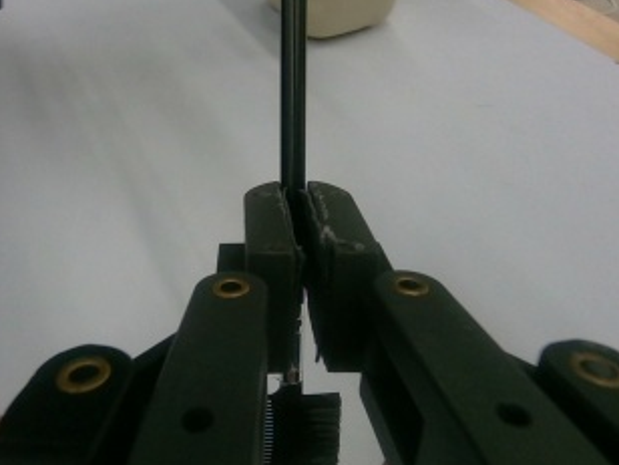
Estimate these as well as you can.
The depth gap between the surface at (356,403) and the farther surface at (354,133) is 9.0 centimetres.
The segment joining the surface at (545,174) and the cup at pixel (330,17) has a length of 16.7 centimetres.
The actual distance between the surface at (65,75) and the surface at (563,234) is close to 30.4 centimetres.
